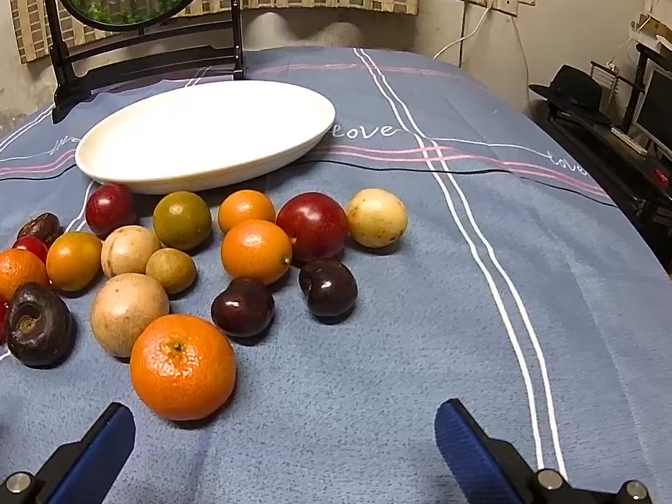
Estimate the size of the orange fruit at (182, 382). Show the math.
Real size ≈ 4.3 cm
Opposite edges: (182, 314), (182, 420)
Size in the image = 420 - 314 = 106 px
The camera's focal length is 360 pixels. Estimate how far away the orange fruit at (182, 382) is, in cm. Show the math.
Depth = focal length · real size / size in the image = 360 · 4.3 / 106 = 14.6 cm
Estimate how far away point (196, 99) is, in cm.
39.1
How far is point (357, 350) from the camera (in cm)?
17.5
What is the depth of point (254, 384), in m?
0.164
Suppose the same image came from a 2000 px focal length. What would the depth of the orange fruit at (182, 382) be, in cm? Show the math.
Depth = focal length · real size / size in the image = 2000 · 4.3 / 106 = 81.1 cm
